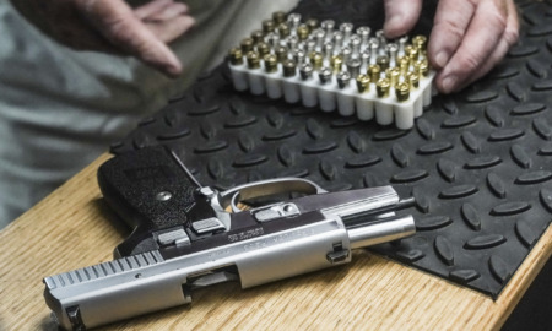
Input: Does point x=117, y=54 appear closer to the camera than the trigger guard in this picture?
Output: no
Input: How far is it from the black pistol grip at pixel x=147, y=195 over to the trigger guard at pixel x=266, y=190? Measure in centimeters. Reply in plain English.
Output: Roughly 6.6 cm.
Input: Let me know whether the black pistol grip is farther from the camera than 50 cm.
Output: yes
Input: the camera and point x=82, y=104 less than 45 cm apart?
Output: no
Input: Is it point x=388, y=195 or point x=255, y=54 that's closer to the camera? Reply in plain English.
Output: The closer one is point x=388, y=195.
